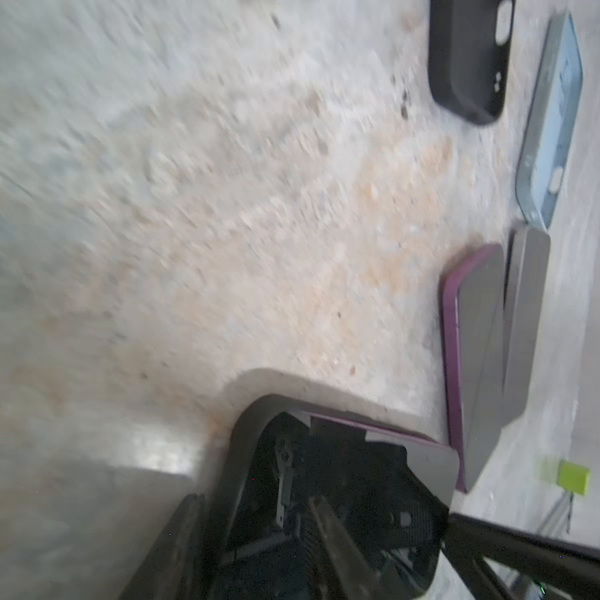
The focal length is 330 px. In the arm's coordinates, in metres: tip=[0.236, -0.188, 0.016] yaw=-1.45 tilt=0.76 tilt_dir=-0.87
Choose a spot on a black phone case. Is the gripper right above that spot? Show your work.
Black phone case: at (244, 441)
Going straight down, the gripper lands at: (247, 509)
Error right in the image: about 0.001 m
Error up in the image: about 0.018 m
Image right, in the arm's axes = (cos(yaw), sin(yaw)) = (cos(-1.45), sin(-1.45)) = (0.121, -0.993)
Image up, in the arm's axes = (-sin(yaw), cos(yaw)) = (0.993, 0.121)
Move = error right * image right + error up * image up = 0.001 * (0.121, -0.993) + 0.018 * (0.993, 0.121) = (0.018, 0.001) m
Goal = tip + move = (0.236, -0.188) + (0.018, 0.001) = (0.254, -0.187) m
Length of the move = sqrt(0.018^2 + 0.001^2) = 0.018 m
Lined up (within 0.02 m)? 0.018 < 0.02, so yes
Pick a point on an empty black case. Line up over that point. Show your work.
Empty black case: at (468, 56)
Going straight down, the gripper lands at: (247, 509)
Error right in the image: about 0.143 m
Error up in the image: about 0.170 m
Image right, in the arm's axes = (cos(yaw), sin(yaw)) = (cos(-1.45), sin(-1.45)) = (0.121, -0.993)
Image up, in the arm's axes = (-sin(yaw), cos(yaw)) = (0.993, 0.121)
Move = error right * image right + error up * image up = 0.143 * (0.121, -0.993) + 0.170 * (0.993, 0.121) = (0.186, -0.121) m
Goal = tip + move = (0.236, -0.188) + (0.186, -0.121) = (0.422, -0.309) m
Length of the move = sqrt(0.186^2 + (-0.121)^2) = 0.222 m
Already lined up (within 0.02 m)? 0.222 >= 0.02, so no
